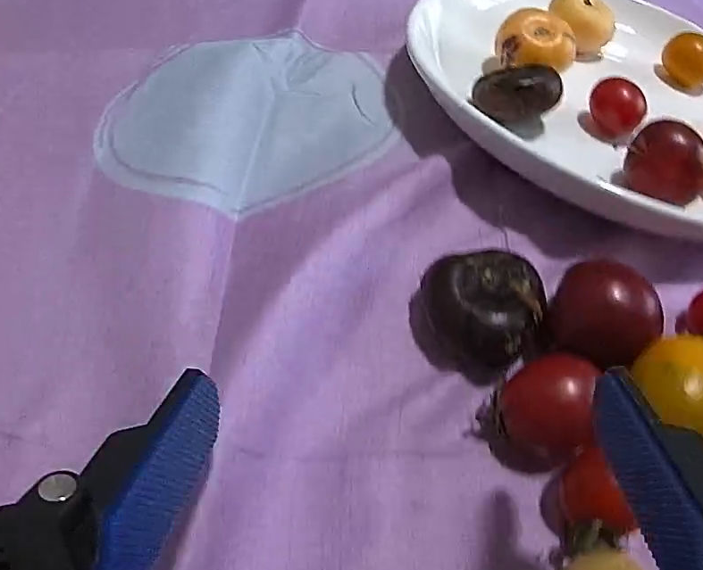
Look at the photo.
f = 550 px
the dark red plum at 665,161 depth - 21.6 cm
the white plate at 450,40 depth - 29.2 cm
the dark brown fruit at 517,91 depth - 24.0 cm
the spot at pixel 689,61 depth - 28.7 cm
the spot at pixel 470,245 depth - 21.9 cm
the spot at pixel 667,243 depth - 22.2 cm
